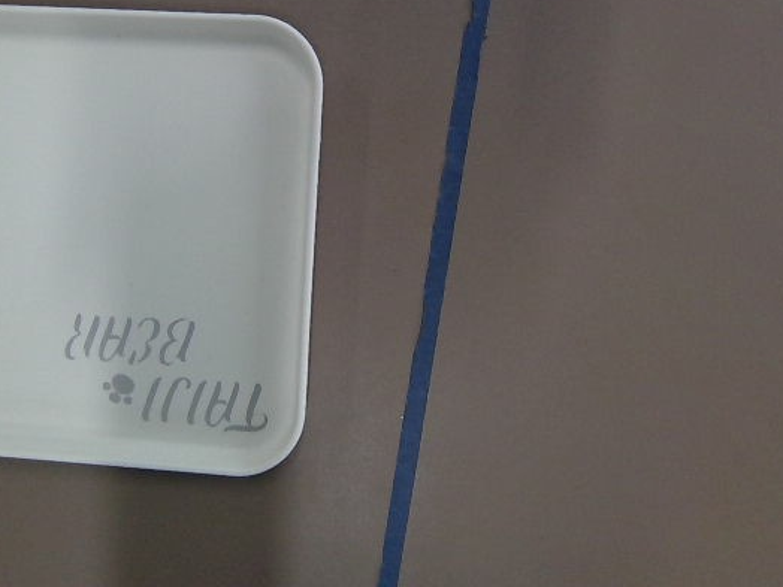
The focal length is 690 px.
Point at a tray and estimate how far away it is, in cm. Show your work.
Position in the image: (82, 184)
Edges: (67, 460), (85, 9)
Size in pixels = sqrt((85 - 67)**2 + (460 - 9)**2) = 451 px
Physical size ~ 22.4 cm
Depth = focal length * physical size / size in pixels = 690 * 22.4 / 451 = 34.3 cm
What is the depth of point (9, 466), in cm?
35.7
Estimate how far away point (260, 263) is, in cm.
34.2
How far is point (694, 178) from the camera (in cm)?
33.0
